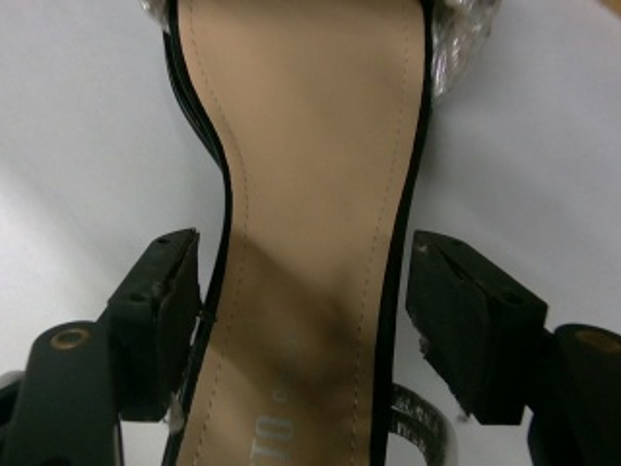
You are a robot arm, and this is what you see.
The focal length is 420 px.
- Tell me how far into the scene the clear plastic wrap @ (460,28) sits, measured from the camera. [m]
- 0.108m
